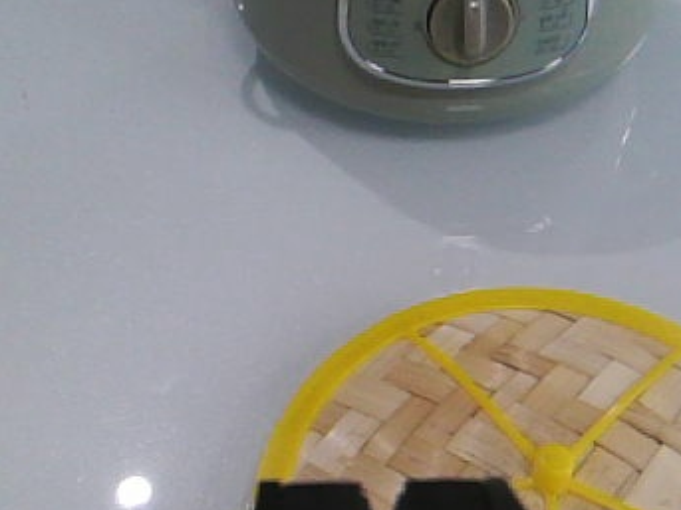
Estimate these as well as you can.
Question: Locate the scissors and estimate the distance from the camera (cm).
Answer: Not in view.

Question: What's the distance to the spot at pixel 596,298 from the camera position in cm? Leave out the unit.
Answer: 42.6

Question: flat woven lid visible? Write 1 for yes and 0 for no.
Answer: 1

